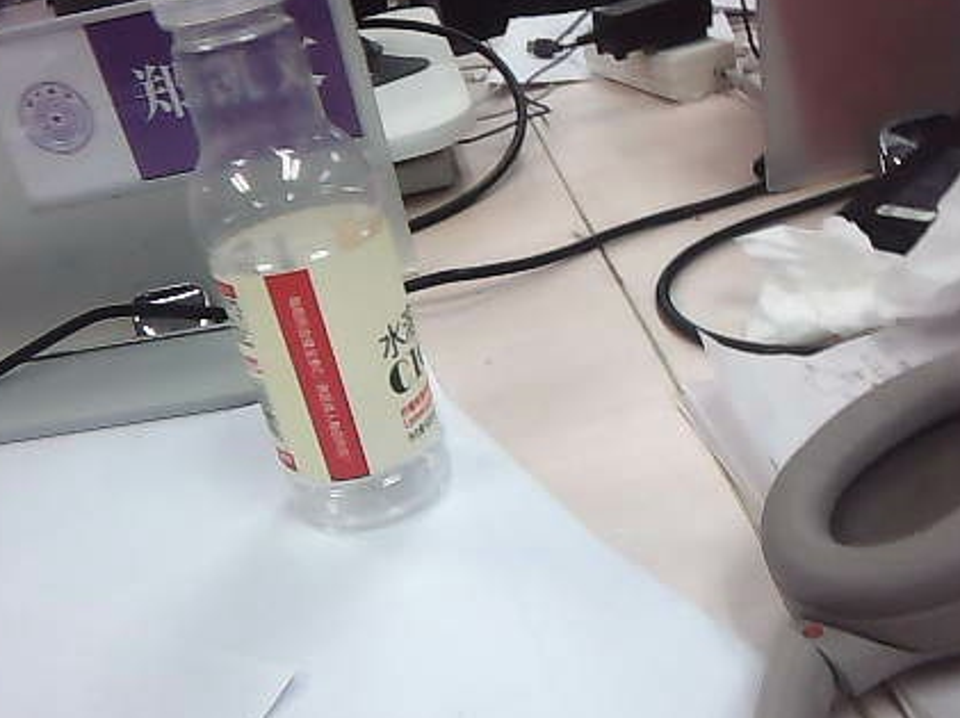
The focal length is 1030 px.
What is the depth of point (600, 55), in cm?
89.0
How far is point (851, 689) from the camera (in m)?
0.261
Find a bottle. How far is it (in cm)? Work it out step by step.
Position in the image: (286, 210)
Endpoints: (211, 258), (379, 200)
Apparent size = sqrt((379 - 211)^2 + (258 - 200)^2) = 178 px
Real size: about 5.9 cm
Distance from the camera = focal length * real size / apparent size = 1030 * 5.9 / 178 = 34.1 cm
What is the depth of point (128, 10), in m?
0.504
